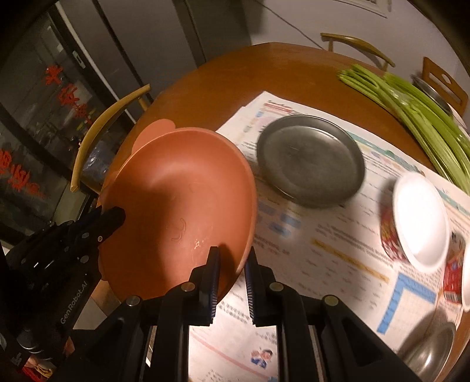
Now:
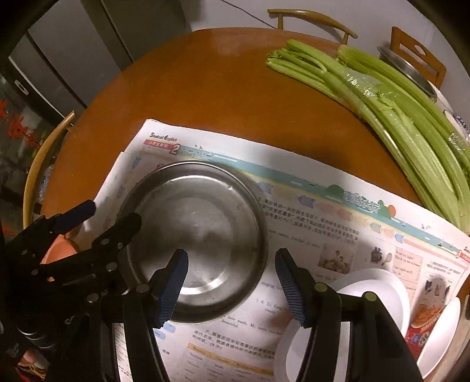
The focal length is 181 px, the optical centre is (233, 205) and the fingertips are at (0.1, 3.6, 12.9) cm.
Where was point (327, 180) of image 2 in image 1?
[385, 147]
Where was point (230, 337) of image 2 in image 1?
[344, 231]
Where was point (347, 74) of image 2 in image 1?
[391, 91]
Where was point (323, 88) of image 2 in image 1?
[375, 98]
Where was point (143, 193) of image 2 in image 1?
[277, 129]
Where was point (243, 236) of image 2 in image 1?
[347, 164]
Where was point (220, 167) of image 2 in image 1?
[333, 124]
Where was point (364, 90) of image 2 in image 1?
[401, 101]
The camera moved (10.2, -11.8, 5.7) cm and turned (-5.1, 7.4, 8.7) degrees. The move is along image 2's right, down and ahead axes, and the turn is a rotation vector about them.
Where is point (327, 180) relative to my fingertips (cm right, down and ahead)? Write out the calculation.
In image 1: (385, 147)
Lens distortion: too large to triangulate
Estimated depth ≈ 15.8 cm
Right of the camera ≈ 9.2 cm
Down from the camera ≈ -2.4 cm
From the fingertips = (right, down, depth) - fingertips = (9.2, -2.4, 15.8) - (0.1, 3.6, 12.9) = (9.1, -6.0, 2.9) cm
Would the fingertips close on that exact spot? no
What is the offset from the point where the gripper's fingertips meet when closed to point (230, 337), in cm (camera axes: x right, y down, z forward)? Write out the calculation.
In image 1: (344, 231)
Lens distortion: too large to triangulate
Estimated depth ≈ 12.5 cm
Right of the camera ≈ -0.2 cm
Down from the camera ≈ 11.4 cm
From the fingertips = (right, down, depth) - fingertips = (-0.2, 11.4, 12.5) - (0.1, 3.6, 12.9) = (-0.3, 7.8, -0.4) cm
Would the fingertips close on that exact spot? no
